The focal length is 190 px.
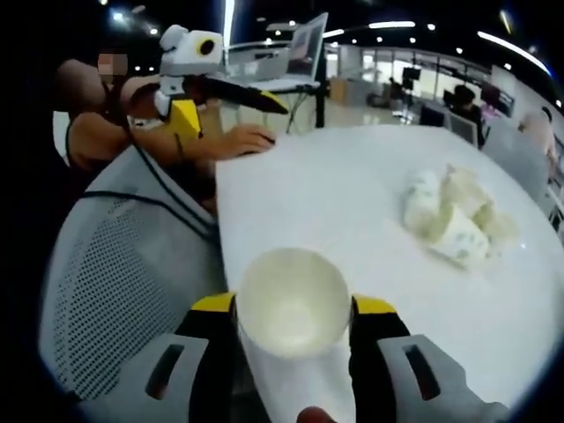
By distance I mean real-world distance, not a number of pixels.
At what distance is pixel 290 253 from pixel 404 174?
1.165 ft

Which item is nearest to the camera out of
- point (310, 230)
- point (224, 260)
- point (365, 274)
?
point (365, 274)

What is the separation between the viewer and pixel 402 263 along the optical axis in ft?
0.650

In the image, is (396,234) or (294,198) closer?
(396,234)

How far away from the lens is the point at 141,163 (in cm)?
17.0

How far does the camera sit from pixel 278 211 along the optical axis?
0.908 feet

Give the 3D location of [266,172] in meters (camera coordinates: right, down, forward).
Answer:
(-0.047, -0.083, 0.363)

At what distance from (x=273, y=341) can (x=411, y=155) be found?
0.535 metres

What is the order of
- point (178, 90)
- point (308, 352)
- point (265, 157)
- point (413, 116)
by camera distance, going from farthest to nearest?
1. point (413, 116)
2. point (265, 157)
3. point (178, 90)
4. point (308, 352)

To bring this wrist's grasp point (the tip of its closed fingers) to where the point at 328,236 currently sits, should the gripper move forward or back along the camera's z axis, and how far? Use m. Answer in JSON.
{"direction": "forward", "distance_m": 0.111}

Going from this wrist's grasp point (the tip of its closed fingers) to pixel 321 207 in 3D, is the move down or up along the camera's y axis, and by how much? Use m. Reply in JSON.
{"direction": "up", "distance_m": 0.066}

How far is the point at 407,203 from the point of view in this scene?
23.3 centimetres

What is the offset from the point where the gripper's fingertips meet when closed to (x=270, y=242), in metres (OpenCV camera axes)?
(-0.036, -0.019, 0.108)

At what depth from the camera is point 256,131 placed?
416 millimetres

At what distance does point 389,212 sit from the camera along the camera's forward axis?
0.265 metres

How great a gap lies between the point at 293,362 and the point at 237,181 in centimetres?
31.2

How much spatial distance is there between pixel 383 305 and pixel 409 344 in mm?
39

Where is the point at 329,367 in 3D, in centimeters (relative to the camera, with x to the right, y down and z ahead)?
(3.5, 13.9, 12.4)

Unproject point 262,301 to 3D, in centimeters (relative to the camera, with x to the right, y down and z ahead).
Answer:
(-1.6, 4.9, 9.7)

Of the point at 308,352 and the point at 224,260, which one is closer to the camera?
the point at 308,352

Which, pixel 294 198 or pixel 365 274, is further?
pixel 294 198

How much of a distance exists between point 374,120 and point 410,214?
390.0cm

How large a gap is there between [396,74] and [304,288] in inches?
228.38

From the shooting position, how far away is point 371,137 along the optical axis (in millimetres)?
503

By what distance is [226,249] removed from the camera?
229 mm

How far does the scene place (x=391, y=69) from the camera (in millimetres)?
3347

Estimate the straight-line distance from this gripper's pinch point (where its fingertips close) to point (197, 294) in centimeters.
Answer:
12.3
